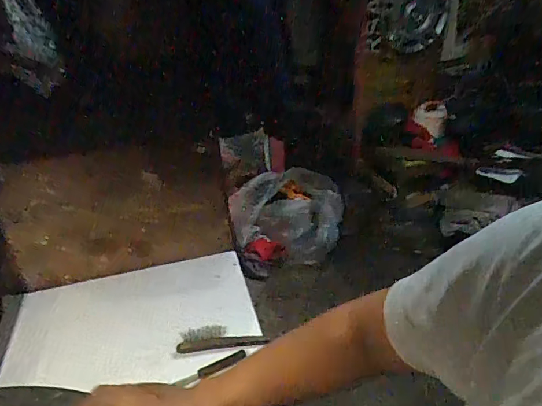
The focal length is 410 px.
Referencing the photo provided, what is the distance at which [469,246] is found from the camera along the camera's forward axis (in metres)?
0.31

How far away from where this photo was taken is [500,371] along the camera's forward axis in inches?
9.85

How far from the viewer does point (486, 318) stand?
26.8 centimetres

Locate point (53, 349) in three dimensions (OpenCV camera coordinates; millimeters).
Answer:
(-431, 291, 824)

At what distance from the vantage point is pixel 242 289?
40.44 inches

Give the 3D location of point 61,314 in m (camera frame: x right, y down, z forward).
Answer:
(-0.445, 0.237, 0.884)

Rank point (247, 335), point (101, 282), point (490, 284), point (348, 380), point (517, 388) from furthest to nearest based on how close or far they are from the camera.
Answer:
1. point (101, 282)
2. point (247, 335)
3. point (348, 380)
4. point (490, 284)
5. point (517, 388)

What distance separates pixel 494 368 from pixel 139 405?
1.140ft

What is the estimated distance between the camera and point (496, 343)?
0.26 m

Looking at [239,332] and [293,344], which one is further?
[239,332]

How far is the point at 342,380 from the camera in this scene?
0.44m

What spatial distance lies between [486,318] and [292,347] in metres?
0.23

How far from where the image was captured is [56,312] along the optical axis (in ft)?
2.92

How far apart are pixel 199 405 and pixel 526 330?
0.34m

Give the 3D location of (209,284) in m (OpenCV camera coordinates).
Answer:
(-0.152, 0.201, 1.015)

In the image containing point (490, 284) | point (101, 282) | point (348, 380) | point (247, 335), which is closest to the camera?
point (490, 284)

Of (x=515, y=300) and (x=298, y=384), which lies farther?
(x=298, y=384)

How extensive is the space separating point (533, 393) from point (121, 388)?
391 millimetres

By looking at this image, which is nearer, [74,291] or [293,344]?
[293,344]

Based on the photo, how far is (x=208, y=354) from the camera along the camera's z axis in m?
0.86

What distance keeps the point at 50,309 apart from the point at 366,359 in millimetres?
744

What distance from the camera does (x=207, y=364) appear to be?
84.7 centimetres

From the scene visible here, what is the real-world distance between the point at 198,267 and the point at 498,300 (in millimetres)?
882
